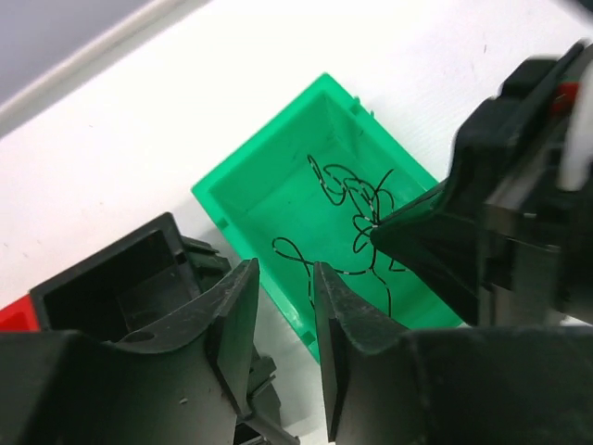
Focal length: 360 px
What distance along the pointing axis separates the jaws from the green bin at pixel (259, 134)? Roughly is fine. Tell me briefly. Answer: 5 in in the pointing direction.
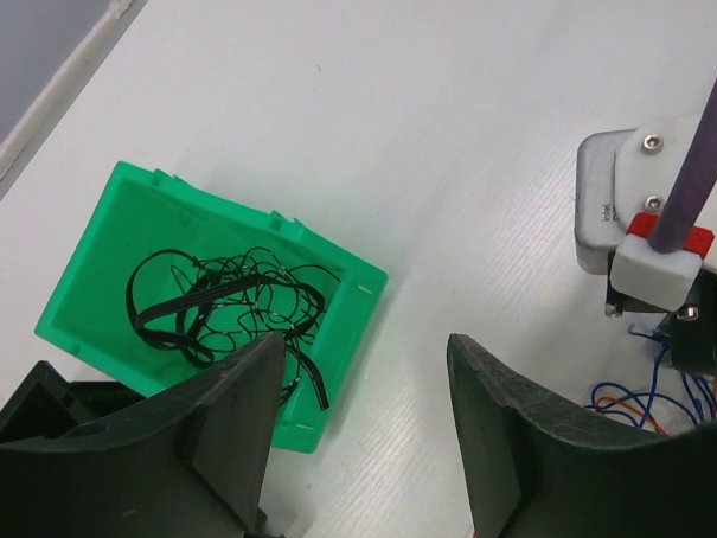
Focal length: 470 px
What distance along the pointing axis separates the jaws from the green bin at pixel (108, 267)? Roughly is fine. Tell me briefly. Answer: 5 in in the pointing direction.
